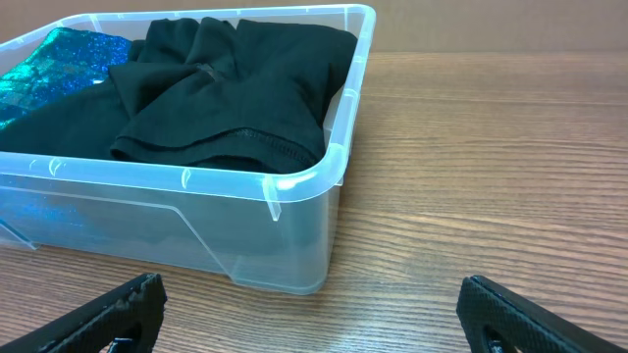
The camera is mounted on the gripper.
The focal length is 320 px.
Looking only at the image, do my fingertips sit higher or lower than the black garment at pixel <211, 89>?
The fingertips are lower in the image.
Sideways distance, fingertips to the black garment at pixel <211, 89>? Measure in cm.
My estimate is 6.4 cm to the left.
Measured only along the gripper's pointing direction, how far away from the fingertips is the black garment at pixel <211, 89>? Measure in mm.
The black garment at pixel <211, 89>: 134 mm.
